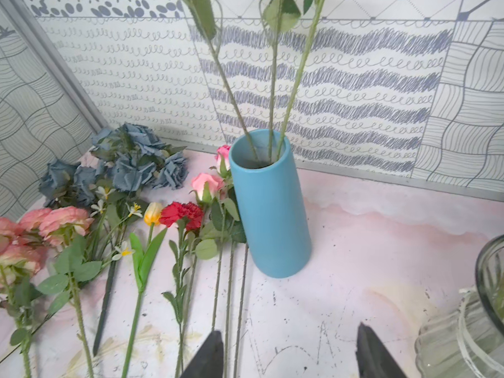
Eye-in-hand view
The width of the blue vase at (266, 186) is 7.9cm.
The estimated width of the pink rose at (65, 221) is 5.1cm.
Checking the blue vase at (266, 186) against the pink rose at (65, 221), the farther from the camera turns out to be the pink rose.
